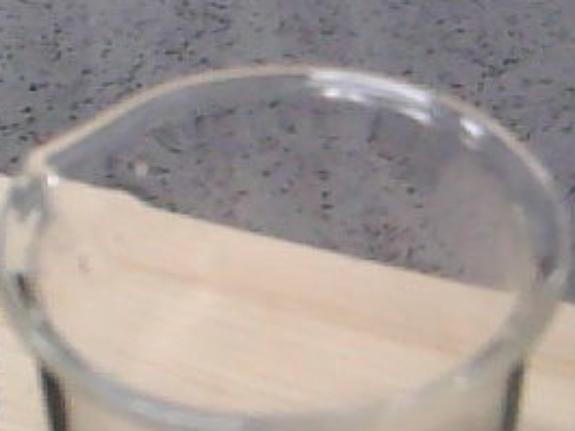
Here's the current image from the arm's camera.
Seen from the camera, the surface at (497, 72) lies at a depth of 26.8 cm.
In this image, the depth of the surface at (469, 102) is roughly 25.6 cm.
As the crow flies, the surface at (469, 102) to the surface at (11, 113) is 11.0 cm.
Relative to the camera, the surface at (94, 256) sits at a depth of 18.1 cm.
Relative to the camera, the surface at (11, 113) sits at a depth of 25.3 cm.
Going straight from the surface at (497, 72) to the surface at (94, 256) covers 13.0 cm.
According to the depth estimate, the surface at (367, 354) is 16.3 cm from the camera.
